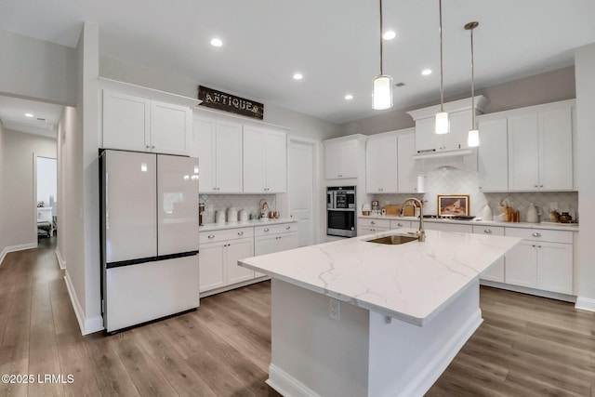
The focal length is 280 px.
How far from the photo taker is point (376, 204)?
5.46 m

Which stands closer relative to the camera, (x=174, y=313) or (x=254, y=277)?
(x=174, y=313)

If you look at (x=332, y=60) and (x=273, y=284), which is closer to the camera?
(x=273, y=284)

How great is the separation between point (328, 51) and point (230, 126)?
5.72ft

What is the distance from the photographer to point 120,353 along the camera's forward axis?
228 centimetres

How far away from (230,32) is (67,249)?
4206 mm

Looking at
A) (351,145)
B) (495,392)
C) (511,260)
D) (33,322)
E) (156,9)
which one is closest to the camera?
(495,392)

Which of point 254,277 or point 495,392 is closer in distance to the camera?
point 495,392

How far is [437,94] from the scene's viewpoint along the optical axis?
4.49 m

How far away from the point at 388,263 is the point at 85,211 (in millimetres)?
2758

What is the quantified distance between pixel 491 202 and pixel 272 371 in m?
3.98

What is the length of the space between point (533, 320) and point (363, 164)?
10.9 feet

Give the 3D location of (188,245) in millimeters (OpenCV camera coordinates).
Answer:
(-1200, 521, 3070)

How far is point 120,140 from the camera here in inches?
111

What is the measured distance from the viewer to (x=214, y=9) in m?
2.40

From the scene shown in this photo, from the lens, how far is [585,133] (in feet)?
10.1

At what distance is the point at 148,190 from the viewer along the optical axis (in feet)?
9.13

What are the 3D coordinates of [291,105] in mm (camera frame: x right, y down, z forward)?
(-107, -1646, 4949)

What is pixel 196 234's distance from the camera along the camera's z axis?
3.14 metres

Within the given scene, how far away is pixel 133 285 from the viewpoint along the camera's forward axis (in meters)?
2.71

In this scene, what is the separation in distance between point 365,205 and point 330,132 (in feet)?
5.93

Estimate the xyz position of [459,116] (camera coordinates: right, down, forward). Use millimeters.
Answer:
(2390, -1205, 4117)

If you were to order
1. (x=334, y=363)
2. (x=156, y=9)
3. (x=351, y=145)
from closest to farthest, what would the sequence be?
(x=334, y=363) → (x=156, y=9) → (x=351, y=145)
